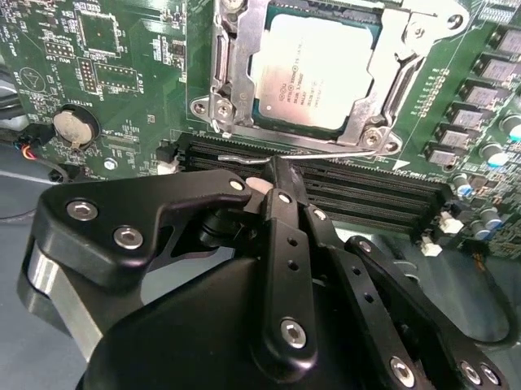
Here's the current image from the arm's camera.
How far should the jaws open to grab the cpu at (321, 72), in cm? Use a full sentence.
The cpu at (321, 72) is roughly 4.9 cm across.
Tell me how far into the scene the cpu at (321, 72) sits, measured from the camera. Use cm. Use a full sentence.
The camera sees the cpu at (321, 72) at a depth of 13.0 cm.
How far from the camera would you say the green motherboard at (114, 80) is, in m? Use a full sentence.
From the lens, the green motherboard at (114, 80) is about 0.153 m away.
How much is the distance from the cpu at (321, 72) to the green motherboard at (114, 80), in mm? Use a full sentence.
The Euclidean distance from the cpu at (321, 72) to the green motherboard at (114, 80) measures 97 mm.
